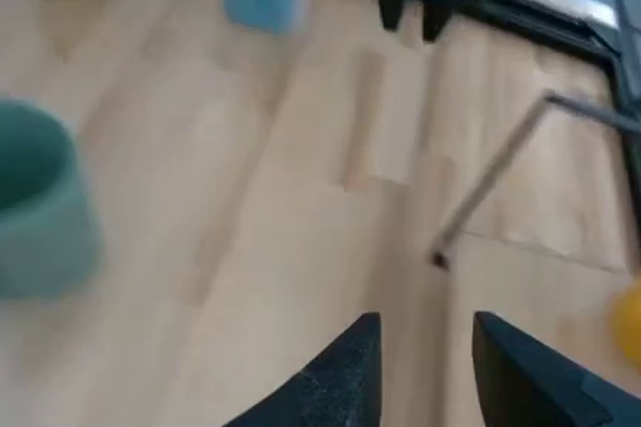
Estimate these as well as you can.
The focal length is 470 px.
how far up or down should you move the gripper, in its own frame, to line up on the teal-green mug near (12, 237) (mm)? Move 21 mm down.
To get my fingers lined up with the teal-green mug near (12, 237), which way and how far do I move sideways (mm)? 199 mm to the left, roughly.
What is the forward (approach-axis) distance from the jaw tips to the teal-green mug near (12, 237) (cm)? That'd be 12.4 cm.
